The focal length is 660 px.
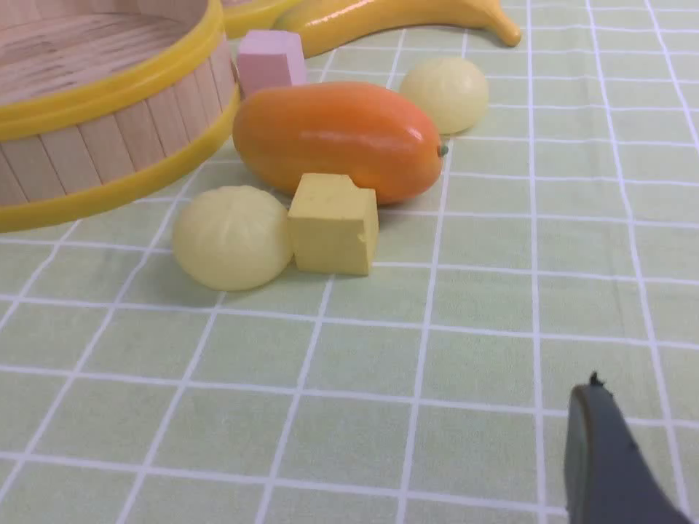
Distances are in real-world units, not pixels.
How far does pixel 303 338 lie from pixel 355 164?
0.09 meters

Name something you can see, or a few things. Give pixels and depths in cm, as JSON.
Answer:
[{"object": "yellow cube", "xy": [332, 222], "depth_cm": 28.9}, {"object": "mango", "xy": [336, 137], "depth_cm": 31.4}]

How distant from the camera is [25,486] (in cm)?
24.6

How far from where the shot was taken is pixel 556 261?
301 millimetres

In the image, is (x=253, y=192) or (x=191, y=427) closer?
(x=191, y=427)

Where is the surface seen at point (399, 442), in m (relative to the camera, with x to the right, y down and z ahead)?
(0.018, 0.066, 0.239)

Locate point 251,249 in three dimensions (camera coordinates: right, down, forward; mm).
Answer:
(-42, -5, 291)

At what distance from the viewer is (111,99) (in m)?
0.34

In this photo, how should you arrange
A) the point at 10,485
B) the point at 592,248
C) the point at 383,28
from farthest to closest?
the point at 383,28, the point at 592,248, the point at 10,485

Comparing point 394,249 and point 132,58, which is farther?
point 132,58

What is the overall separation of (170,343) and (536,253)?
0.557 feet

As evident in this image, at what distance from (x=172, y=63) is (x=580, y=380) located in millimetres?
255

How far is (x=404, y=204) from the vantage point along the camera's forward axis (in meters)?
0.34

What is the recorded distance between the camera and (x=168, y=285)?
31.7 cm

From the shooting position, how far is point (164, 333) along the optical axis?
0.29 metres

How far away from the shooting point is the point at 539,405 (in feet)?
0.80

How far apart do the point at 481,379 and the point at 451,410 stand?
0.063 ft

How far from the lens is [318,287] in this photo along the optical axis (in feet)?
1.00
